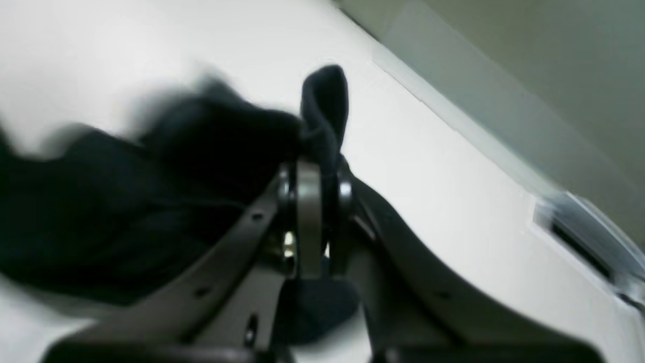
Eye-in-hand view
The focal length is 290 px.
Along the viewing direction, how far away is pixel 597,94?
17.3 inches.
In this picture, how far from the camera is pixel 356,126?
17.3 inches.
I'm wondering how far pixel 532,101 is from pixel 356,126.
12.0 inches.
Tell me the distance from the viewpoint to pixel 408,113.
19.4 inches.
